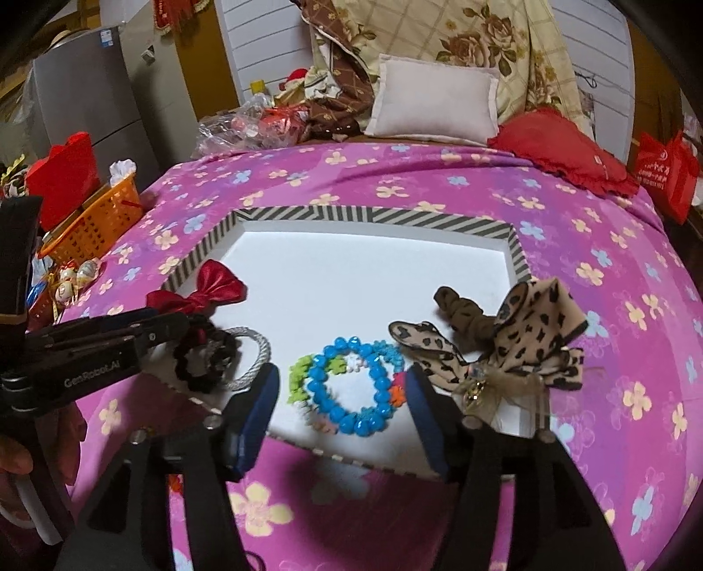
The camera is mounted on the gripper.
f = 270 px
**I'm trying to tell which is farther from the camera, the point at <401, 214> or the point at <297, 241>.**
point at <297, 241>

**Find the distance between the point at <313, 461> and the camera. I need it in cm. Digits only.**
14.5

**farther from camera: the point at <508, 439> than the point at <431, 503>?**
Nope.

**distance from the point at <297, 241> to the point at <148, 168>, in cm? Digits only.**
140.1

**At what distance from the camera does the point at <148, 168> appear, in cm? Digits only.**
105.0

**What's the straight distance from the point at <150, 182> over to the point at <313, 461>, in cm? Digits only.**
158.1

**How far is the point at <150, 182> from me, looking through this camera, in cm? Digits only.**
109.4

